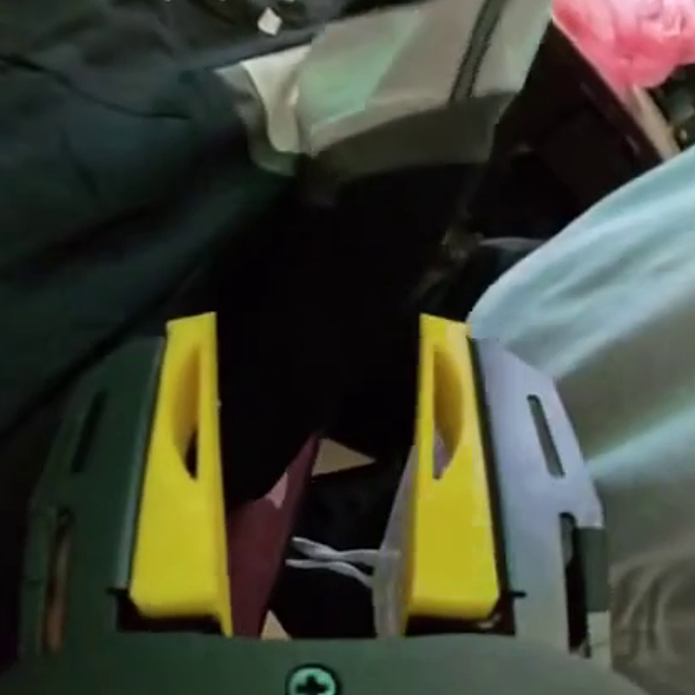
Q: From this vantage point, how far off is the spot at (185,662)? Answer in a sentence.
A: I'd estimate 4.8 centimetres.
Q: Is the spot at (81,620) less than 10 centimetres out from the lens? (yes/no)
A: Yes
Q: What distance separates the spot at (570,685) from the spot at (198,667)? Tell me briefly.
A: Around 4.6 centimetres.
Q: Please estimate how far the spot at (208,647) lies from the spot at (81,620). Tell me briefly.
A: ~2.3 centimetres
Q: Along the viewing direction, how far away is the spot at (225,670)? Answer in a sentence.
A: It's about 4.8 centimetres away.
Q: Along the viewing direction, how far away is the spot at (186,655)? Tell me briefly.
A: 4.9 centimetres.
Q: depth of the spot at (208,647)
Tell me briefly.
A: Somewhere near 5.0 centimetres.
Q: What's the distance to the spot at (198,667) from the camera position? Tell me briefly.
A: Around 4.8 centimetres.
